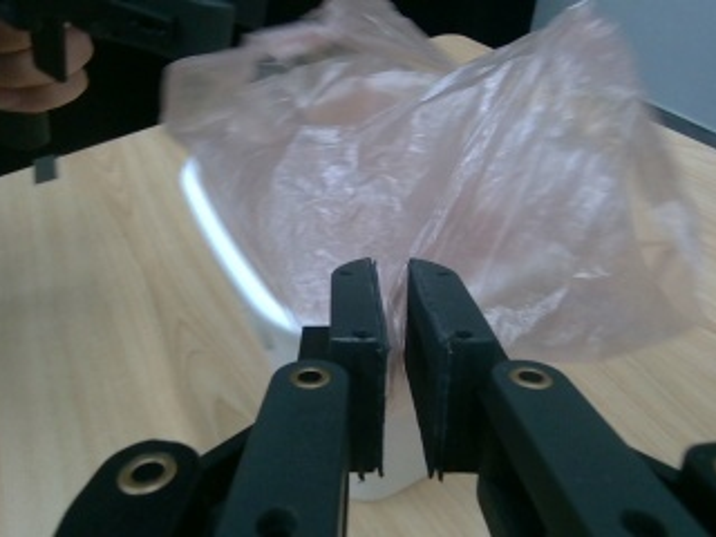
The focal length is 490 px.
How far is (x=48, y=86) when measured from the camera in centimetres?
22.6

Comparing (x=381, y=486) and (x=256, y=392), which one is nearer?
(x=381, y=486)

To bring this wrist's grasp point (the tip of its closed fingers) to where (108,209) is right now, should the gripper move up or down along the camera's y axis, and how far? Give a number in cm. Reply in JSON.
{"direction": "up", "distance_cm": 6.0}

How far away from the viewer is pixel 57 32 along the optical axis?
0.589 feet

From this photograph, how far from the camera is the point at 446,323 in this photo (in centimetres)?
7.9

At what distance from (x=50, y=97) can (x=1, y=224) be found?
0.246 meters

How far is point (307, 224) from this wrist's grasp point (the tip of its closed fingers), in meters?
0.035

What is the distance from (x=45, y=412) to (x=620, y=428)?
329 mm

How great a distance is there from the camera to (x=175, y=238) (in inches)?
15.22

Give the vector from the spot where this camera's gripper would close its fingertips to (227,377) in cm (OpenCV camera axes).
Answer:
(-8.7, 5.8, 18.3)

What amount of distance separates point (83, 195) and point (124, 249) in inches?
3.80

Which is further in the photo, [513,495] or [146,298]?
[146,298]

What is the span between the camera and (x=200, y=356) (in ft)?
1.004

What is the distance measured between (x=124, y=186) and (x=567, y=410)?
1.498 feet

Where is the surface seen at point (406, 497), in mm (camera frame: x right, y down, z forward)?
(24, 115, 242)

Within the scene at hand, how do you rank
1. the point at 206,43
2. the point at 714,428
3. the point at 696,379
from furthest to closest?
the point at 696,379 → the point at 714,428 → the point at 206,43

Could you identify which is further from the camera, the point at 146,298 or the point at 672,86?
the point at 672,86

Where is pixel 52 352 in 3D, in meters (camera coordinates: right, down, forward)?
(-0.202, 0.055, 0.314)

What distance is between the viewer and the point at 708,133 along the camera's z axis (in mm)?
1426

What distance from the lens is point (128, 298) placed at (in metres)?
0.343

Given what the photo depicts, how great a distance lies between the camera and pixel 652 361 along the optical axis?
291mm

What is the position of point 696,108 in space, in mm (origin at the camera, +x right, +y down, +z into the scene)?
(982, -464, 1421)

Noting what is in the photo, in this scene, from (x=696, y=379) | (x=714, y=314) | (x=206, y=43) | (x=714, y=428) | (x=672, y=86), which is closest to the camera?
(x=206, y=43)

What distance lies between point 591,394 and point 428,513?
117 millimetres

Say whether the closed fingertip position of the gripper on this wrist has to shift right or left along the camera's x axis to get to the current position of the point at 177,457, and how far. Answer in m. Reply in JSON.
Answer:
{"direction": "left", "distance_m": 0.027}

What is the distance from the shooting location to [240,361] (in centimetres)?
30.3

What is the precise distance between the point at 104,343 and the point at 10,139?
13.8 cm
